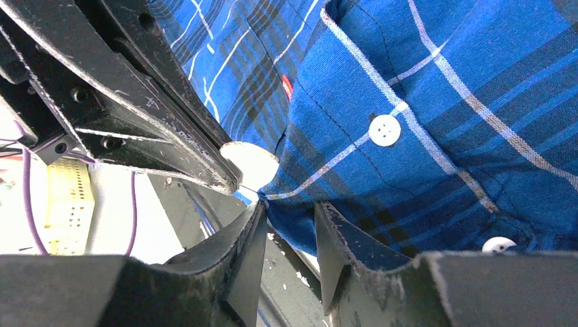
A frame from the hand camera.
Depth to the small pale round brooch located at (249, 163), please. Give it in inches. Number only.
5.3
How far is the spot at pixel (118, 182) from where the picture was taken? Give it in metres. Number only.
0.561
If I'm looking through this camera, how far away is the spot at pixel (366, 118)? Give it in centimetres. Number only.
12.2
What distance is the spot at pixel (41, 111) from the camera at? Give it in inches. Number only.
5.5
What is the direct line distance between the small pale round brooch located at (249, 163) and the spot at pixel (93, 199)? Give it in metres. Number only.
0.668
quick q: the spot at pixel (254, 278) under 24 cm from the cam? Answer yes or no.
Yes.
